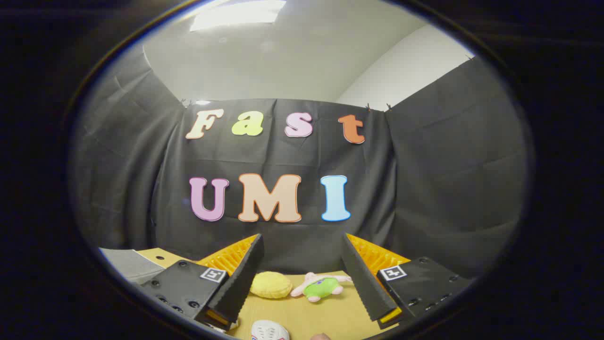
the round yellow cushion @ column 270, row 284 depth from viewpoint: 0.420 m
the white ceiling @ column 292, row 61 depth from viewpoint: 1.364 m
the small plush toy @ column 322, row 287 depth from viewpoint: 0.409 m
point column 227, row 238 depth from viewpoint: 0.779 m
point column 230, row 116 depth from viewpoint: 1.012 m
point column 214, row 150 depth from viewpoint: 0.932 m
